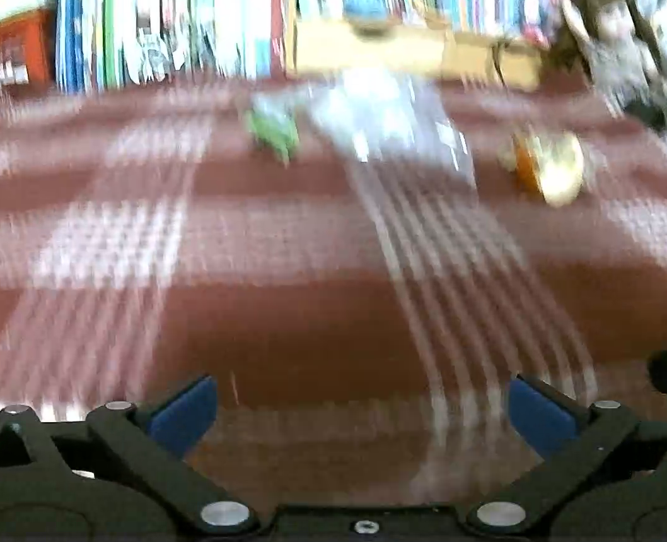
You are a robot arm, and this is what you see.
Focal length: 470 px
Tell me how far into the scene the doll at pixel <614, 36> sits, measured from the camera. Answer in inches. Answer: 22.0
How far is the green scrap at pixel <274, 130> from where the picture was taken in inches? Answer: 13.1
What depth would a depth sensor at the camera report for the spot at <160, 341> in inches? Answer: 8.0
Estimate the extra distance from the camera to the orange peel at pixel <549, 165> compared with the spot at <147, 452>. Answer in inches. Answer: 10.3
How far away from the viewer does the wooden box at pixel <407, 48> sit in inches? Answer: 26.1
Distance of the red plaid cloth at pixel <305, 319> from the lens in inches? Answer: 8.7
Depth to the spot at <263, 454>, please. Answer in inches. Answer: 6.7
